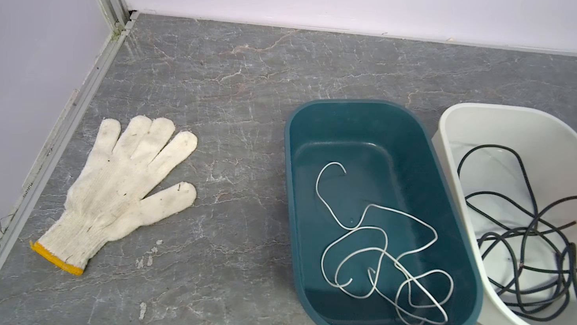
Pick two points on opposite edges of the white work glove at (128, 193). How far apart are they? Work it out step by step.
Real size ≈ 18.7 cm
Endpoints: (94, 253), (171, 121)
Apparent size = sqrt((171 - 94)^2 + (253 - 121)^2) = 153 px
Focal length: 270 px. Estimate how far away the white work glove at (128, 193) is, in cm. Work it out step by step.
Depth = focal length * real size / apparent size = 270 * 18.7 / 153 = 33.0 cm
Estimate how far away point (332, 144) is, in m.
0.365
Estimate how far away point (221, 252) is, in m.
0.303
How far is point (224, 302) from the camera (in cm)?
28.0
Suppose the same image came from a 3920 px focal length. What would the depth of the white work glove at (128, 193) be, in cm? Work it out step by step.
Depth = focal length * real size / apparent size = 3920 * 18.7 / 153 = 479.1 cm
